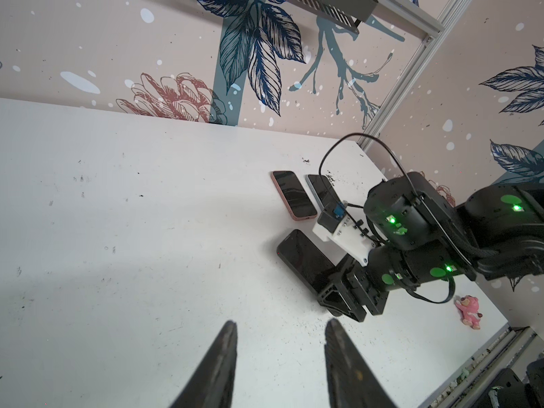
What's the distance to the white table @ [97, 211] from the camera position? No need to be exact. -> 386 mm
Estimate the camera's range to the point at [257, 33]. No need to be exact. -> 562 mm
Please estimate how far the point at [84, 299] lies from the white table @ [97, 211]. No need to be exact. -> 136 mm
